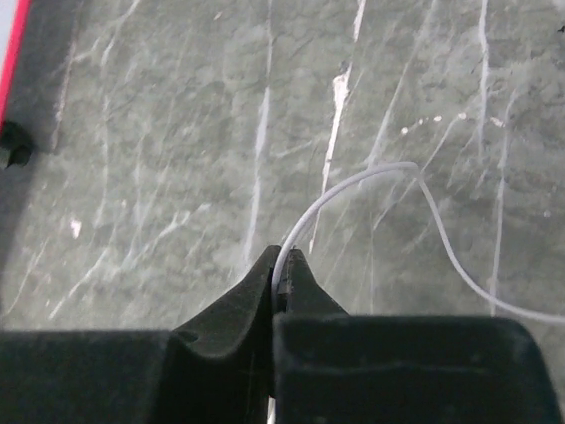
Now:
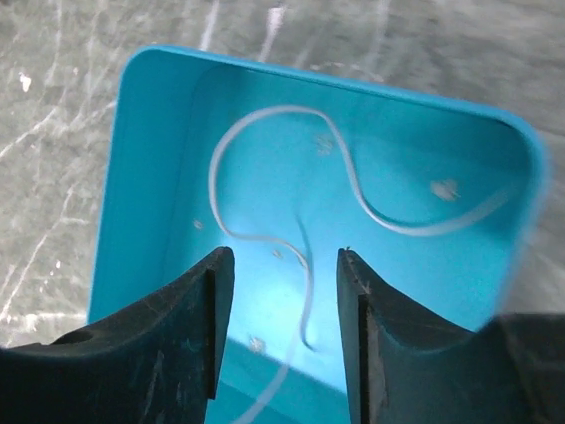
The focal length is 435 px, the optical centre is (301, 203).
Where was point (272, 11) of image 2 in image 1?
[336, 80]
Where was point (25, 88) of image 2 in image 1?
[76, 234]
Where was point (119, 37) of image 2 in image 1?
[166, 156]
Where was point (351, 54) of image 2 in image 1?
[452, 102]
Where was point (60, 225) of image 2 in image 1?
hidden
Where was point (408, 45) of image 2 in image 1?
[531, 69]
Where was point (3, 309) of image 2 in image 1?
out of view
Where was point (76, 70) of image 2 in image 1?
[124, 203]
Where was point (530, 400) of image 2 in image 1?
on the gripper
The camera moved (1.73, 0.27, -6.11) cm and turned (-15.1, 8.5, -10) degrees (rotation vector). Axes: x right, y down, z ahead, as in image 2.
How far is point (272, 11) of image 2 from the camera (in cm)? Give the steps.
Match in image 1: (336, 80)
Lens distortion: small
With the camera's turn undone = (336, 80) rotated by (15.1, -8.5, 10) degrees = (306, -52)
Parallax in y = -52 - 11 = -63 px
Pixels from centre = -52 - 203 = -255 px
Depth = (focal length × move down - pixels from centre × move ahead) / parallax = (435 × 0.27 - (-255) × (-6.11)) / (-63) = (117.45 - 1558.05) / (-63) = -1440.6 / (-63) = 22.9 cm
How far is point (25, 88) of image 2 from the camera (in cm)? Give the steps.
Match in image 1: (76, 234)
Lens distortion: small
With the camera's turn undone = (76, 234) rotated by (15.1, -8.5, 10) degrees = (-13, 65)
Parallax in x = -13 - 25 = -38 px
Pixels from centre = -13 - 301 = -314 px
Depth = (focal length × move right - pixels from centre × move ahead) / parallax = (435 × 1.73 - (-314) × (-6.11)) / (-38) = (752.55 - 1918.54) / (-38) = -1165.99 / (-38) = 30.7 cm
